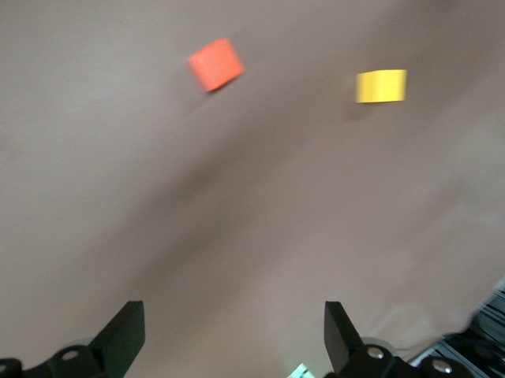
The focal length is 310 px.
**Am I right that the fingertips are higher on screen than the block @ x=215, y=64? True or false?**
False.

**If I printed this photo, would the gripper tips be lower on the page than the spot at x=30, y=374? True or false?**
False.

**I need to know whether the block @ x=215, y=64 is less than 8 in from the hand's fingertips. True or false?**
False.

